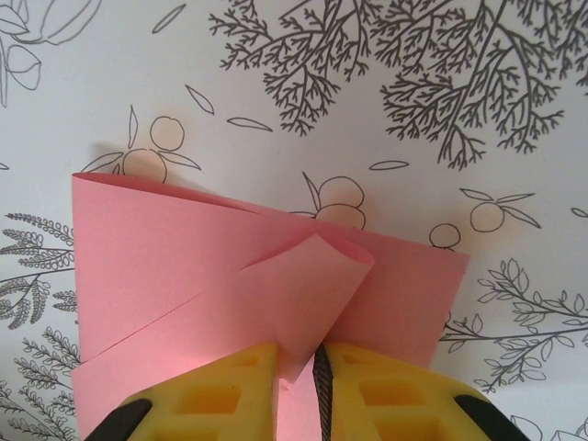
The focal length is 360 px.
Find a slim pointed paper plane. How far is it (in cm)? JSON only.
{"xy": [190, 277], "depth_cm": 9.0}
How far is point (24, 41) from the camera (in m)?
0.081
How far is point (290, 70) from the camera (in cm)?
7.2
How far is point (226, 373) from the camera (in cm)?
7.2
